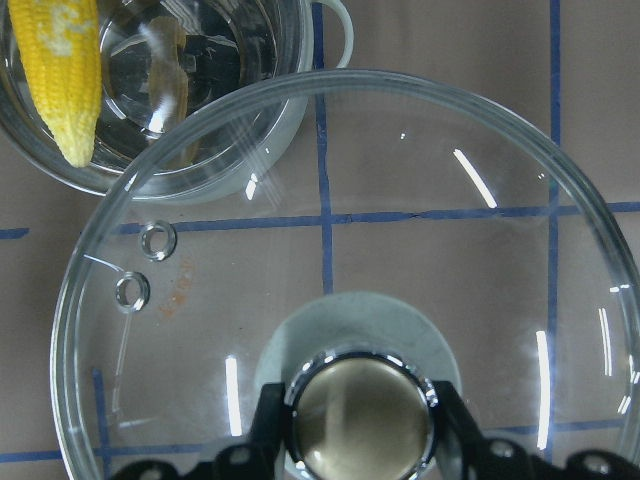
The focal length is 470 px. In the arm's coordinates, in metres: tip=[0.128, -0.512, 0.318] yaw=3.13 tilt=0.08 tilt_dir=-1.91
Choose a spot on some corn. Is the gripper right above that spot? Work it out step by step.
Corn: pixel (54, 30)
Spot straight below the gripper: (356, 407)
Error right in the picture ≈ -0.184 m
Error up in the picture ≈ 0.199 m
Picture right, in the arm's axes = (cos(yaw), sin(yaw)) = (cos(3.13), sin(3.13)) = (-1.000, 0.012)
Picture up, in the arm's axes = (-sin(yaw), cos(yaw)) = (-0.012, -1.000)
Move = error right × picture right + error up × picture up = -0.184 × (-1.000, 0.012) + 0.199 × (-0.012, -1.000) = (0.182, -0.201) m
New position = tip + move = (0.128, -0.512) + (0.182, -0.201) = (0.310, -0.713) m
Distance to move = √(0.182² + (-0.201)²) = 0.271 m
Lined up (within 0.02 m)? 0.271 ≥ 0.02, so no
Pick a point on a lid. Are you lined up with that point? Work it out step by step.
Lid: pixel (421, 235)
Spot straight below the gripper: (356, 407)
Error right in the picture ≈ 0.097 m
Error up in the picture ≈ 0.049 m
Picture right, in the arm's axes = (cos(yaw), sin(yaw)) = (cos(3.13), sin(3.13)) = (-1.000, 0.012)
Picture up, in the arm's axes = (-sin(yaw), cos(yaw)) = (-0.012, -1.000)
Move = error right × picture right + error up × picture up = 0.097 × (-1.000, 0.012) + 0.049 × (-0.012, -1.000) = (-0.098, -0.048) m
New position = tip + move = (0.128, -0.512) + (-0.098, -0.048) = (0.030, -0.560) m
Distance to move = √((-0.098)² + (-0.048)²) = 0.109 m
Lined up (within 0.02 m)? 0.109 ≥ 0.02, so no
